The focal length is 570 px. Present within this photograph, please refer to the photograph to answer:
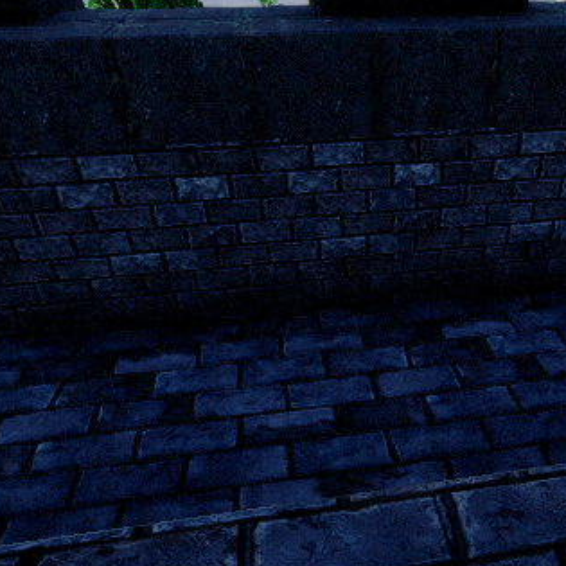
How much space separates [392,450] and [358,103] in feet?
6.60

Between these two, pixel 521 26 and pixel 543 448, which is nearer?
pixel 543 448

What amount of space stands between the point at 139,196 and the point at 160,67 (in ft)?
2.38

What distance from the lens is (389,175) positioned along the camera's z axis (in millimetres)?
3771

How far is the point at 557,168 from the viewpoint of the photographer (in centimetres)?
376

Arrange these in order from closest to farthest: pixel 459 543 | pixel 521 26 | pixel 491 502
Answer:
pixel 459 543 < pixel 491 502 < pixel 521 26

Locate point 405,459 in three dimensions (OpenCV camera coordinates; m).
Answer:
(0.62, 0.90, 2.79)

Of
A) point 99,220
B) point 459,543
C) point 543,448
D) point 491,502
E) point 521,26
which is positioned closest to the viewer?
point 459,543

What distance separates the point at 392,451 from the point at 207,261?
183cm

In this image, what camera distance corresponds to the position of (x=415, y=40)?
11.3 feet

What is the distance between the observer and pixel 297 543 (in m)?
1.24

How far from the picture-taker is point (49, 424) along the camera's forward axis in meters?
3.39

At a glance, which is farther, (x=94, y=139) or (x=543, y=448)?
(x=94, y=139)

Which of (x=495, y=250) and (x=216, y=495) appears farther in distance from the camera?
(x=495, y=250)

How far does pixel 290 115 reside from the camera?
361 centimetres

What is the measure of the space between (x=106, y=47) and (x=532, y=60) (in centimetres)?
233

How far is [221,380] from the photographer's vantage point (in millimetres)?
3580

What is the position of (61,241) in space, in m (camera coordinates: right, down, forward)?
(-1.29, -0.20, 3.94)

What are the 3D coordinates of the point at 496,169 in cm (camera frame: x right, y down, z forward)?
(140, -72, 376)

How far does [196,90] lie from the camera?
3556mm

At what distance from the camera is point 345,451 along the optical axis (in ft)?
9.46

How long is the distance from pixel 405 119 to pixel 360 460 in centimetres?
206

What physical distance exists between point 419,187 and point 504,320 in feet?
3.50
